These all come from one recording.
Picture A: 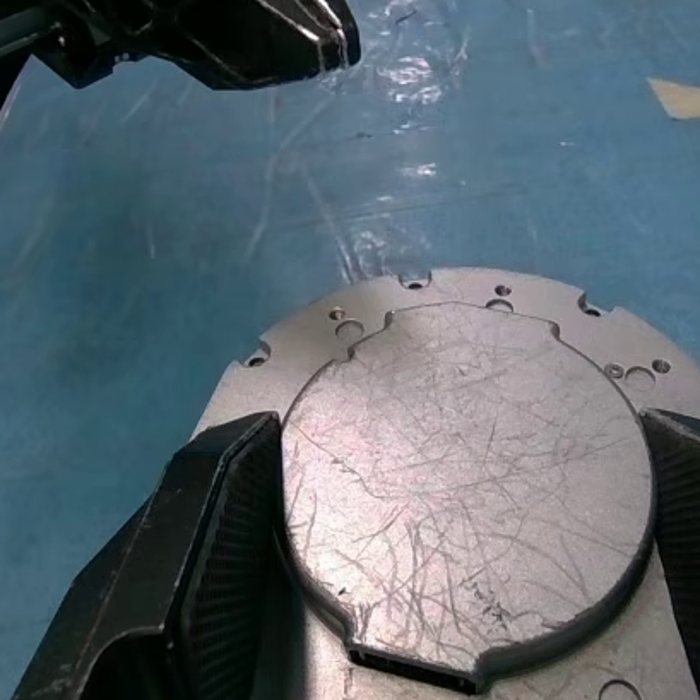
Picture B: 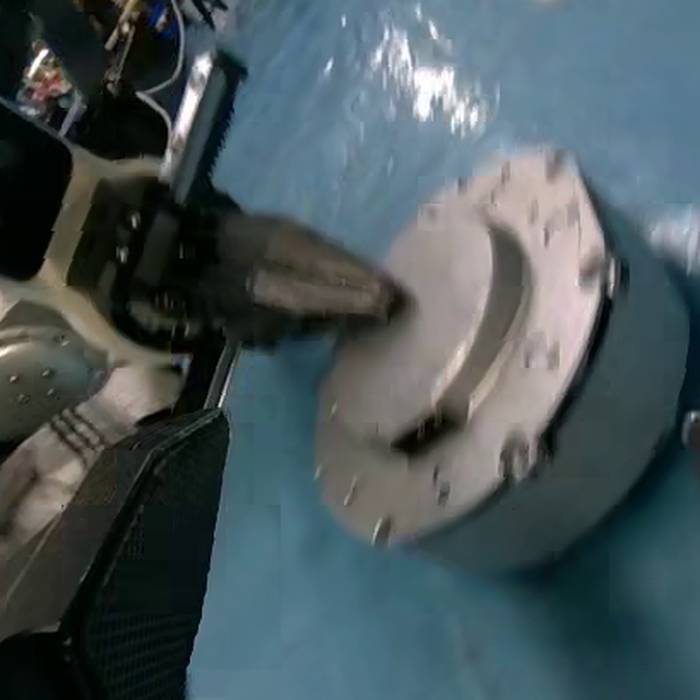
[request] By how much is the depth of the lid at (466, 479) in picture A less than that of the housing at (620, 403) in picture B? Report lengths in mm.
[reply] 30 millimeters
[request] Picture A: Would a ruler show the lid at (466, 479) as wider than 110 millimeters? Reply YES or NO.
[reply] NO
